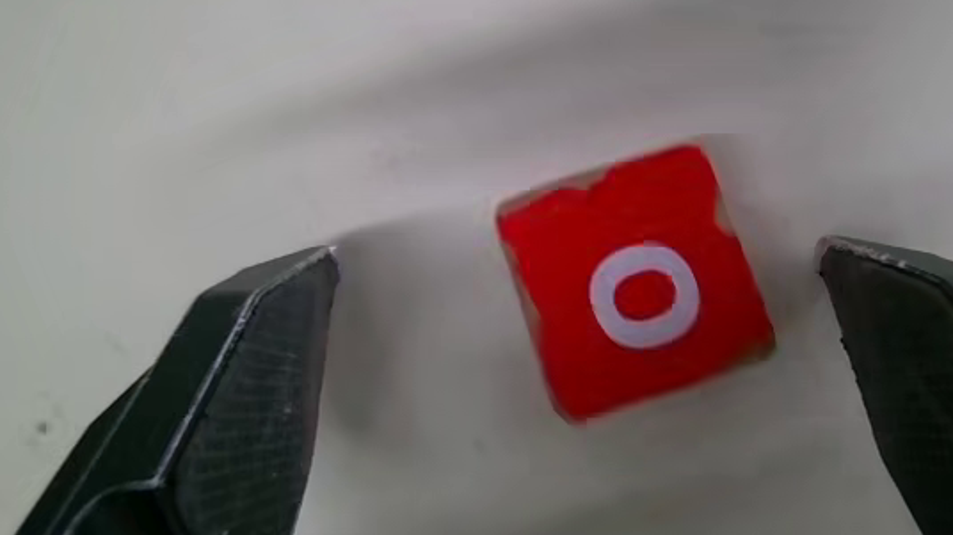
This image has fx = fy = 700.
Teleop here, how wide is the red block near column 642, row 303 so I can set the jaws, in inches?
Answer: 1.2 inches.
